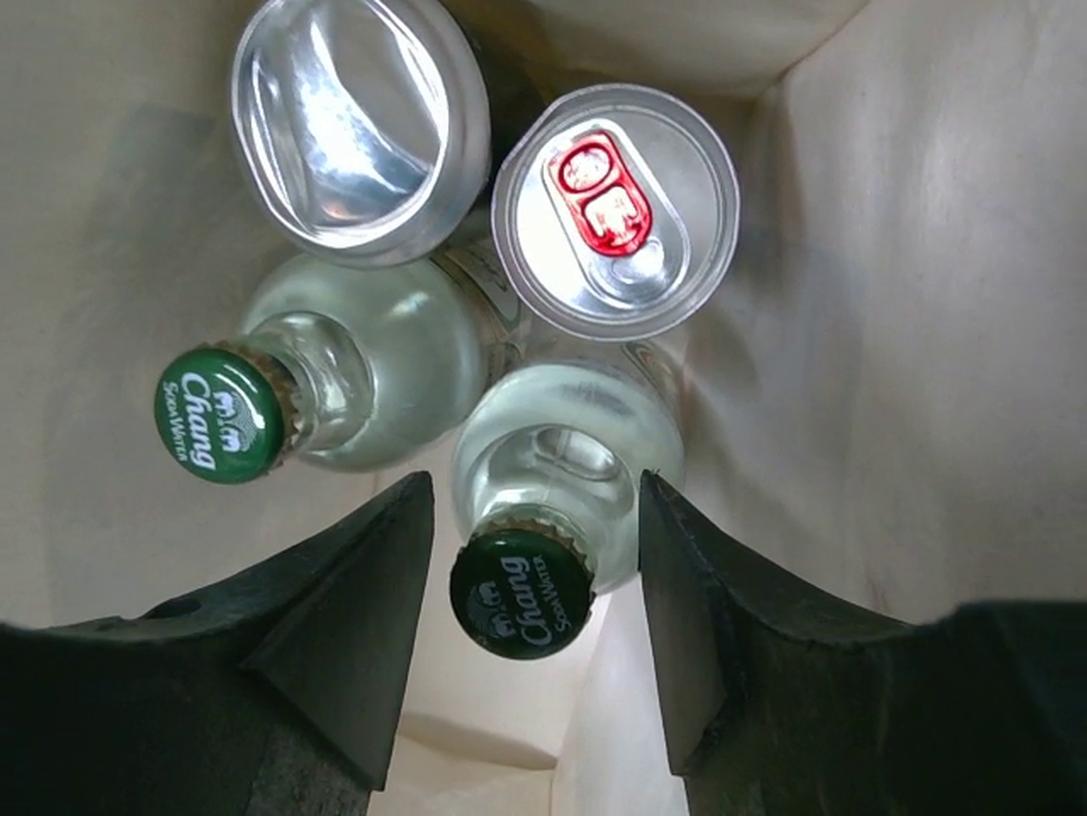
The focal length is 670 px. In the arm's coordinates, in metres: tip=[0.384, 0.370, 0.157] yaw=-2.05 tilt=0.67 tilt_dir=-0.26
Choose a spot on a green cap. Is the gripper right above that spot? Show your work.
Green cap: pixel (518, 582)
Going straight down, the gripper lands at: (532, 487)
Error right in the image ≈ 0.003 m
Error up in the image ≈ -0.008 m
Image right, in the arm's axes = (cos(yaw), sin(yaw)) = (cos(-2.05), sin(-2.05)) = (-0.461, -0.887)
Image up, in the arm's axes = (-sin(yaw), cos(yaw)) = (0.887, -0.461)
Move = error right * image right + error up * image up = 0.003 * (-0.461, -0.887) + (-0.008) * (0.887, -0.461) = (-0.008, 0.001) m
Goal = tip + move = (0.384, 0.370) + (-0.008, 0.001) = (0.376, 0.371) m
Distance to move = sqrt((-0.008)^2 + 0.001^2) = 0.008 m
Lined up (within 0.02 m)? 0.008 < 0.02, so yes
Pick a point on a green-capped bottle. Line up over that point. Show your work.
Green-capped bottle: pixel (349, 366)
Going straight down, the gripper lands at: (532, 487)
Error right in the image ≈ -0.041 m
Error up in the image ≈ 0.026 m
Image right, in the arm's axes = (cos(yaw), sin(yaw)) = (cos(-2.05), sin(-2.05)) = (-0.461, -0.887)
Image up, in the arm's axes = (-sin(yaw), cos(yaw)) = (0.887, -0.461)
Move = error right * image right + error up * image up = -0.041 * (-0.461, -0.887) + 0.026 * (0.887, -0.461) = (0.042, 0.024) m
Goal = tip + move = (0.384, 0.370) + (0.042, 0.024) = (0.426, 0.394) m
Distance to move = sqrt(0.042^2 + 0.024^2) = 0.048 m
Lined up to begin with (within 0.02 m)? 0.048 >= 0.02, so no
